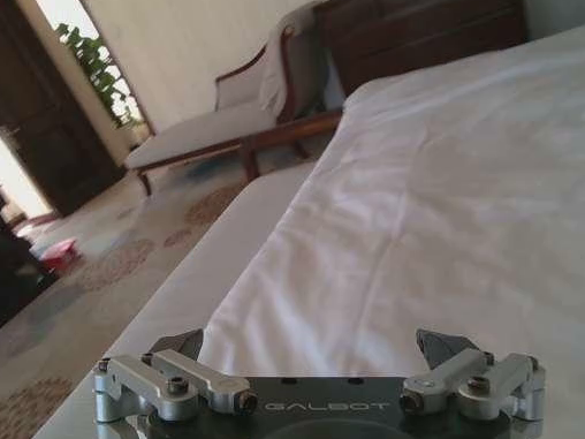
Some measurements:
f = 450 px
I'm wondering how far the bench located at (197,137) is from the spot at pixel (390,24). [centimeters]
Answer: 159.3
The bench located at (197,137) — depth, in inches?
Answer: 136.7
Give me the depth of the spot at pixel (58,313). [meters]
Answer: 2.563
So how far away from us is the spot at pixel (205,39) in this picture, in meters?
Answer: 3.812
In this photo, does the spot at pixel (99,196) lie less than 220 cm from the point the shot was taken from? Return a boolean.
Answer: false
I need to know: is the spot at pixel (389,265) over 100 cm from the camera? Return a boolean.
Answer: false
